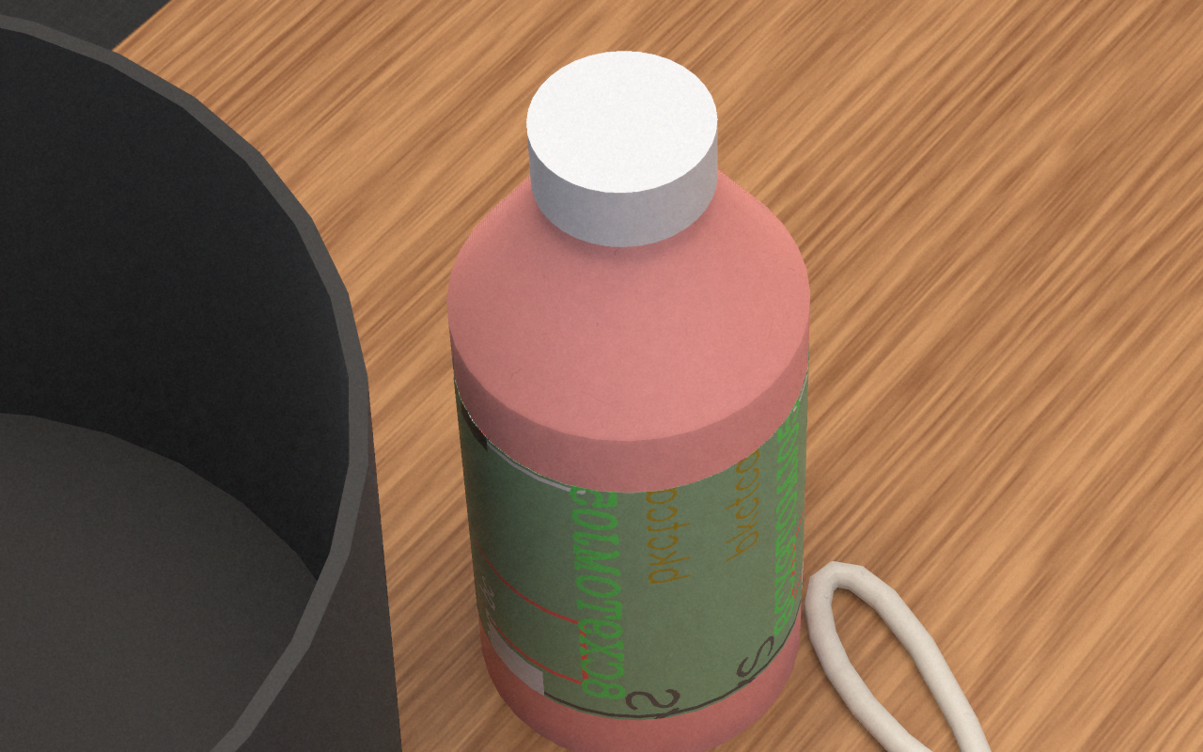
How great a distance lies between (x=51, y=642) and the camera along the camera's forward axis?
64.9 centimetres

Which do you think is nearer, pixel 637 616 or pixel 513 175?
pixel 637 616

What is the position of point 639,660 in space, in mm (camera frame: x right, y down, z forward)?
(7, 50, 606)

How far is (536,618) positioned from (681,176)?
0.107 metres

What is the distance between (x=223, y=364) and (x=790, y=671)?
12.0 centimetres

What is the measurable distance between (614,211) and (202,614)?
0.516ft

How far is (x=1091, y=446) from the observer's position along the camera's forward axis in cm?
67.5

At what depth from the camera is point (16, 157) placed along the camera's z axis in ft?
2.037

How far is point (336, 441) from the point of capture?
0.593m

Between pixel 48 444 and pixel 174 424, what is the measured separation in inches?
1.19

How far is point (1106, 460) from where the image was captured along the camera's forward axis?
0.673 m

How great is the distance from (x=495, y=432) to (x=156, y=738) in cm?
10.8

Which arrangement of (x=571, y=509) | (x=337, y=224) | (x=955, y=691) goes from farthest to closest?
(x=337, y=224), (x=955, y=691), (x=571, y=509)

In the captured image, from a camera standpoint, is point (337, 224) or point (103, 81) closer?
point (103, 81)

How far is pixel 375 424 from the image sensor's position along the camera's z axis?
2.244 ft

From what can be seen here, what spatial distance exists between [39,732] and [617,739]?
0.352ft

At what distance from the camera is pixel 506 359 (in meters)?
0.559

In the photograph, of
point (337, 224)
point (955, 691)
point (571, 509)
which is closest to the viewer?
point (571, 509)

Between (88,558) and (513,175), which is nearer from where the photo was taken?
(88,558)

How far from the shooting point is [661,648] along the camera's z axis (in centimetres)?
60.4

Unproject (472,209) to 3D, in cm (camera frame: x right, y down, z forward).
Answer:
(-2.7, -3.5, 71.8)

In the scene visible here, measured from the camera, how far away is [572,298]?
0.549 m

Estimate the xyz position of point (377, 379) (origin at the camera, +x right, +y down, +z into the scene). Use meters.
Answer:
(-0.045, 0.001, 0.691)
